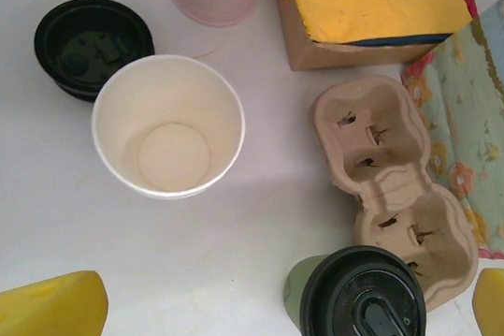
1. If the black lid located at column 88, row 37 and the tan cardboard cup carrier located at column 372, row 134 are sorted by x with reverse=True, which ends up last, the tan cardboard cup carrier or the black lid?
the black lid
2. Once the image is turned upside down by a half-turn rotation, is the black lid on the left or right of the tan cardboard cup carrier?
right
